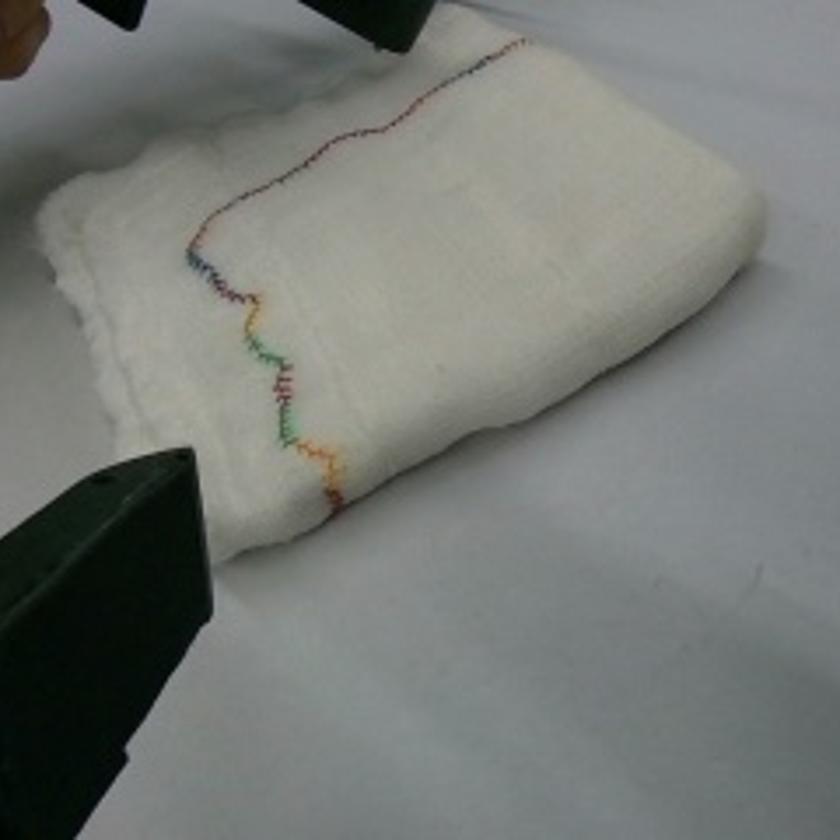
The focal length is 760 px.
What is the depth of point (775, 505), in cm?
13.8
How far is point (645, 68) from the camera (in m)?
0.22
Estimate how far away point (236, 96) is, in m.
0.26
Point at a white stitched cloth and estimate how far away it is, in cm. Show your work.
Position in the image: (351, 306)
Edges: (101, 397), (668, 130)
Size in pixels = √((668 - 101)² + (397 - 130)²) = 627 px
Actual size ≈ 14.6 cm
Distance from the camera = focal length × actual size / size in pixels = 760 × 14.6 / 627 = 17.7 cm
